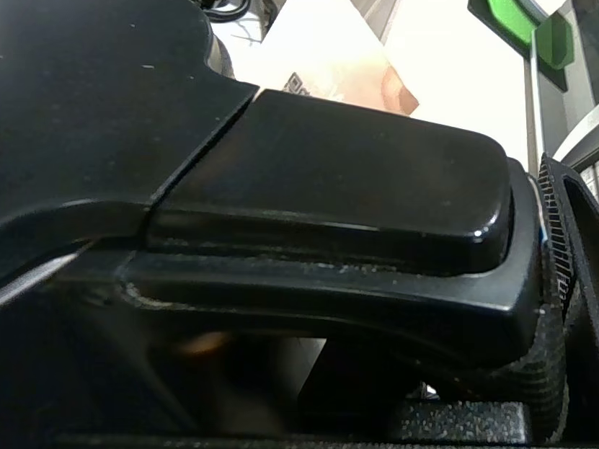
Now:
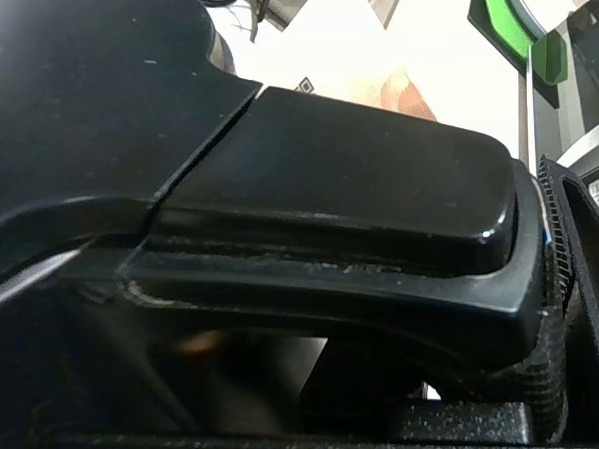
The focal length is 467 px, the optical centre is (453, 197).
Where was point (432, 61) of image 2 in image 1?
[434, 54]
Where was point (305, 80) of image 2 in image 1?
[294, 75]
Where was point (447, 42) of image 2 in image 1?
[449, 34]
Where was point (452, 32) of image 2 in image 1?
[454, 23]
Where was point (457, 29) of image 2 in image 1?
[459, 21]
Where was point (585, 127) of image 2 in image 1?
[590, 106]
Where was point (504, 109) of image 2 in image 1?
[511, 96]
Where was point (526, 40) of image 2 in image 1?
[529, 25]
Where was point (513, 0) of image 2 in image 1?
out of view
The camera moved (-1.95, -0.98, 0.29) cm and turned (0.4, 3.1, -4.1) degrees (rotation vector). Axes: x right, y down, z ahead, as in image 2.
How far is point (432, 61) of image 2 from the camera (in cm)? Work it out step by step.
Match in image 1: (434, 54)
Lens distortion: small
With the camera's turn undone = (434, 54) rotated by (-0.4, -3.1, 4.1) degrees = (419, 55)
Shift in x = 419 − 432 = -13 px
Pixels from centre = 419 − 453 = -34 px
Depth = (focal length × move right − pixels from centre × move ahead) / shift = (467 × (-1.95) − (-34) × 0.29) / (-13) = (-910.65 − (-9.86)) / (-13) = -900.79 / (-13) = 69.3 cm
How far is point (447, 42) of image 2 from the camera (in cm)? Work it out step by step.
Match in image 1: (449, 34)
Lens distortion: small
With the camera's turn undone = (449, 34) rotated by (-0.4, -3.1, 4.1) degrees = (435, 37)
Shift in x = 435 − 447 = -12 px
Pixels from centre = 435 − 453 = -18 px
Depth = (focal length × move right − pixels from centre × move ahead) / shift = (467 × (-1.95) − (-18) × 0.29) / (-12) = (-910.65 − (-5.22)) / (-12) = -905.43 / (-12) = 75.5 cm
